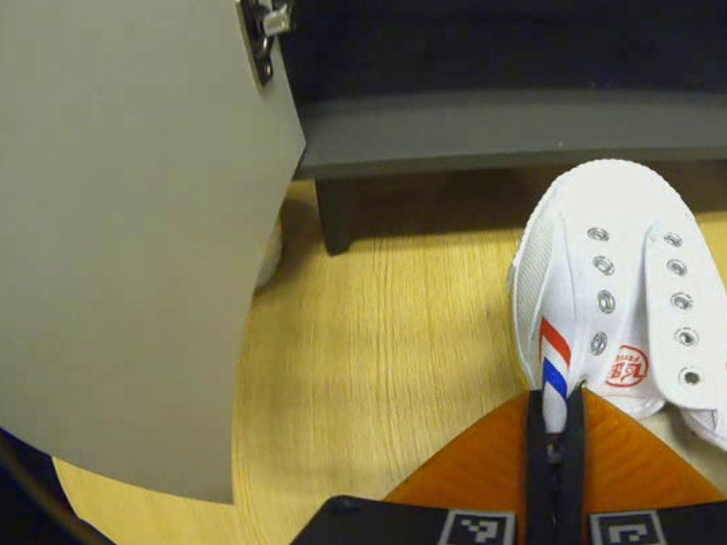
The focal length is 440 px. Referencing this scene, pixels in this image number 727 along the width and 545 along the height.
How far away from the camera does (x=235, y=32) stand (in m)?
0.159

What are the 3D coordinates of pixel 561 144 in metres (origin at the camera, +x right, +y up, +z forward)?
(0.127, 0.096, 0.248)

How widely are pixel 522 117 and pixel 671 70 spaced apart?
7.28 inches

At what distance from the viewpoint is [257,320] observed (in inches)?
14.10

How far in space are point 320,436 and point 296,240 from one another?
0.197 metres

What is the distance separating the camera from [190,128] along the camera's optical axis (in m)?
0.147

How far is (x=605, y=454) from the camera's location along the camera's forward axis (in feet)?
0.296

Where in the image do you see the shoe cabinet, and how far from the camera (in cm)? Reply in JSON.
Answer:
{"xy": [554, 134], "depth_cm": 25.5}

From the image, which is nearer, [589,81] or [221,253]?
[221,253]

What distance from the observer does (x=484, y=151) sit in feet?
0.848

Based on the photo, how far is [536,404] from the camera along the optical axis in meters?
0.120

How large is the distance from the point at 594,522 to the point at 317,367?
27.4 cm

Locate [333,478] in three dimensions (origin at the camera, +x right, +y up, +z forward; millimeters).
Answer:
(-36, -157, 266)

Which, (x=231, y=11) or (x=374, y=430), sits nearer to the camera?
(x=231, y=11)

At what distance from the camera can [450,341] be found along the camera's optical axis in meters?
0.310

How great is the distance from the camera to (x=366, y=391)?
0.304 metres

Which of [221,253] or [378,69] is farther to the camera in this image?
[378,69]

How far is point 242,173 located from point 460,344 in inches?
7.91
